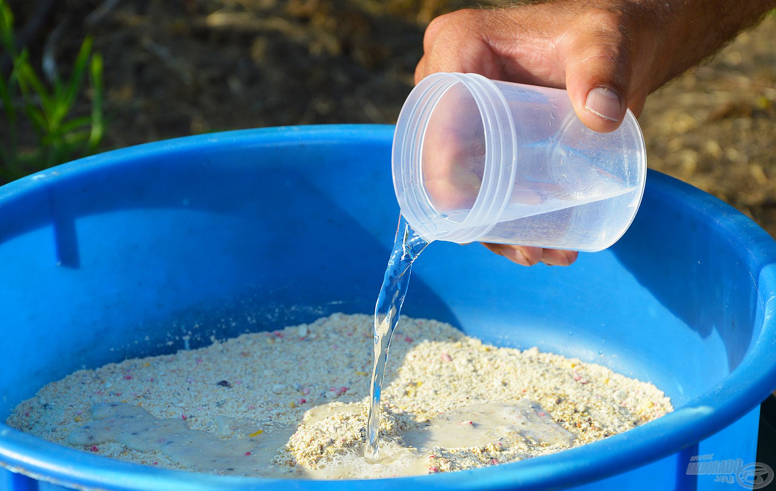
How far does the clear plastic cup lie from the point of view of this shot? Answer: The clear plastic cup sits about 18.3 inches away.
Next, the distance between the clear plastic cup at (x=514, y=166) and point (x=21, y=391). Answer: Around 9.5 inches.
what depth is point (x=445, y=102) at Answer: 20.6 inches or so.
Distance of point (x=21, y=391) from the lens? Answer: Estimated at 21.7 inches.
